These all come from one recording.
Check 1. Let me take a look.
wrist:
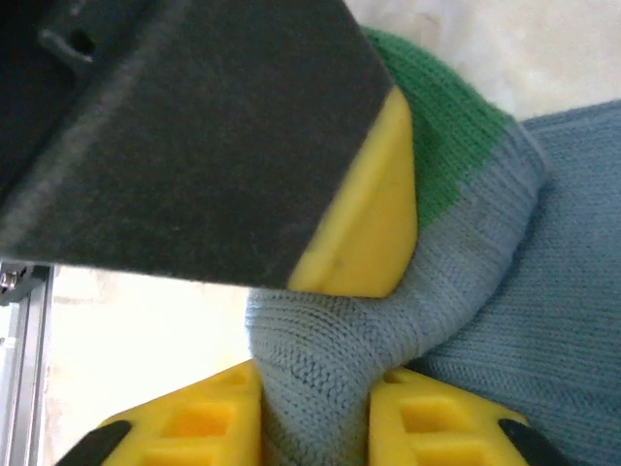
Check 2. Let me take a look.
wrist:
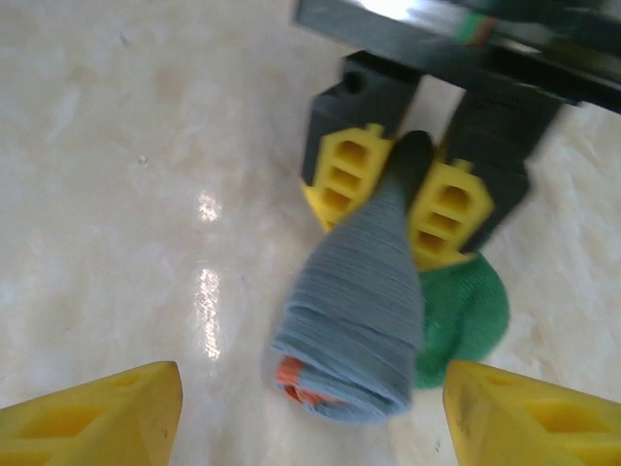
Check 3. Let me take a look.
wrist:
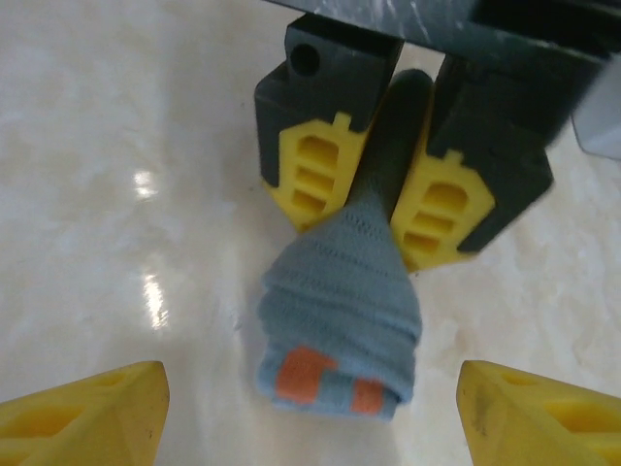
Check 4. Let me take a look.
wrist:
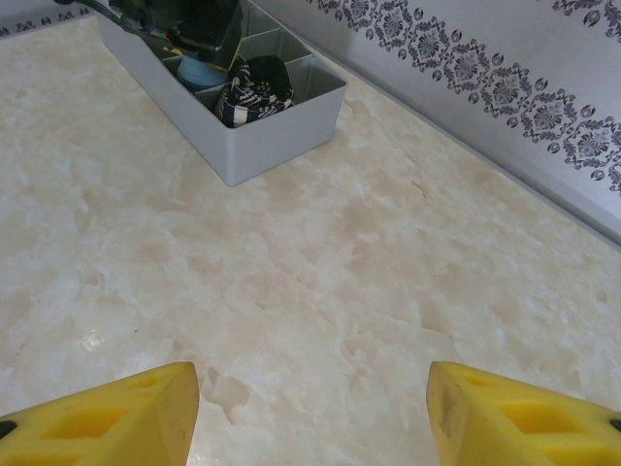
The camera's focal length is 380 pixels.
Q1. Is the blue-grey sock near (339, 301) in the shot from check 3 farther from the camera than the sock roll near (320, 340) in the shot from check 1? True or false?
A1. true

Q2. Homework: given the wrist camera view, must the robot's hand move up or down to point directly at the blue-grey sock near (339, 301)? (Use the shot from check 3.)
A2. up

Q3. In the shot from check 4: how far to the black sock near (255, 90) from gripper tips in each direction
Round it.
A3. left: 0.05 m, up: 0.04 m and forward: 0.31 m

